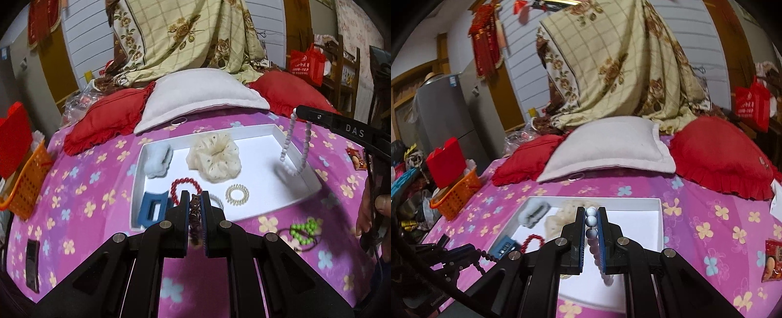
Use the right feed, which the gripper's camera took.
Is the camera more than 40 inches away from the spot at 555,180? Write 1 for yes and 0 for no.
0

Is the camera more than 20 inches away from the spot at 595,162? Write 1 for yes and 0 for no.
0

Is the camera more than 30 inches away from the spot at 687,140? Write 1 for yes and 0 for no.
0

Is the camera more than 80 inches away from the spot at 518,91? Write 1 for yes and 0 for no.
0

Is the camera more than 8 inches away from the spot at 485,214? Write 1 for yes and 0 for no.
1

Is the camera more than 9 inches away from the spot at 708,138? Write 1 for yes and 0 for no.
1

